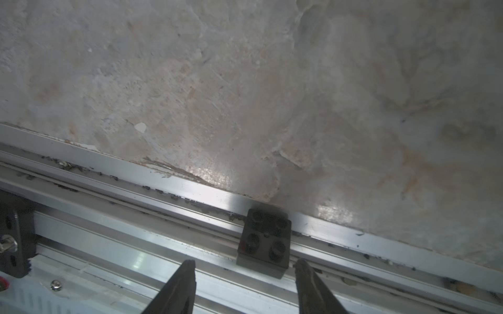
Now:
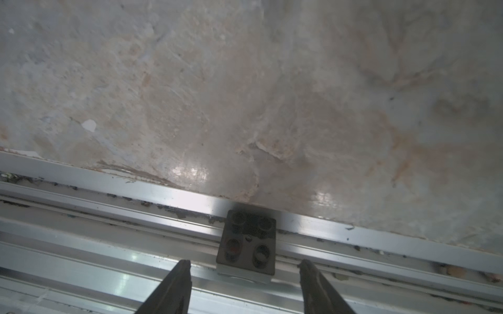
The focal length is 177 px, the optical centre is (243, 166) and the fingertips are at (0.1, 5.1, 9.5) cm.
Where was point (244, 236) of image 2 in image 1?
[263, 232]
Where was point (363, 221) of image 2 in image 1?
[372, 229]
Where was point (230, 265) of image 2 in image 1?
[249, 256]
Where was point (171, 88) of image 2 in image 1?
[211, 101]
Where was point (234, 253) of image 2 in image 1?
[253, 245]
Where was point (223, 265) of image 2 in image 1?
[243, 255]
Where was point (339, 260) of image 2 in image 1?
[349, 266]
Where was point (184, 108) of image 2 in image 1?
[221, 118]
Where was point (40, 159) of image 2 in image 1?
[97, 152]
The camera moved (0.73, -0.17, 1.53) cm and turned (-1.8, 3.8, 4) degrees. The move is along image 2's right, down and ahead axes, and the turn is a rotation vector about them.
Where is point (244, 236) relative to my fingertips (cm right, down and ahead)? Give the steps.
Match in image 1: (263, 232)
Lens distortion: small
Corrected for the turn = (263, 232) rotated by (1.8, -3.8, -4) degrees = (255, 224)
Disparity in y = 224 − 236 = -12 px
Pixels from centre = 224 − 166 = 58 px
Depth = (focal length × move down − pixels from centre × move ahead) / disparity = (177 × (-0.17) − 58 × 1.53) / (-12) = (-30.09 − 88.74) / (-12) = -118.83 / (-12) = 9.9 cm
Right of the camera ≈ 0.1 cm
Down from the camera ≈ 3.7 cm
Offset = (right, down, depth) − fingertips = (0.1, 3.7, 9.9) − (0.1, 5.1, 9.5) = (0.0, -1.4, 0.4) cm
If I closed now, would that point be between the fingertips? maybe
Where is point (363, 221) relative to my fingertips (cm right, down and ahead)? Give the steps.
Match in image 1: (372, 229)
Lens distortion: small
Corrected for the turn = (372, 229) rotated by (1.8, -3.8, -4) degrees = (357, 212)
Disparity in y = 212 − 221 = -9 px, too small to triangulate
Estimated depth ≈ 9.5 cm
Right of the camera = (x − centre x) × depth / focal length = (363 − 243) × 9.5 / 177 = 6.4 cm
Down from the camera = (y − centre y) × depth / focal length = (221 − 166) × 9.5 / 177 = 3.0 cm
Offset = (right, down, depth) − fingertips = (6.4, 3.0, 9.5) − (0.1, 5.1, 9.5) = (6.3, -2.1, 0.0) cm
If I closed now, would that point be between the fingertips? no
